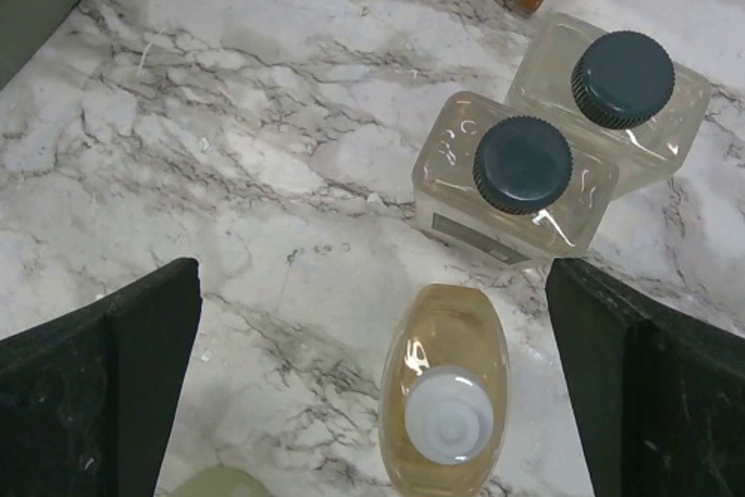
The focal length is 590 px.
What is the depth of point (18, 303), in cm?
39.0
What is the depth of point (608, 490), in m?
0.111
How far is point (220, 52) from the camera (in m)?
0.414
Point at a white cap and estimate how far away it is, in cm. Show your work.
Location: (447, 390)
Opposite edges: (449, 367), (449, 464)
Size in the image = 464 − 367 = 97 px
Physical size ≈ 3.1 cm
Distance = focal length × physical size / size in the image = 590 × 3.1 / 97 = 18.9 cm
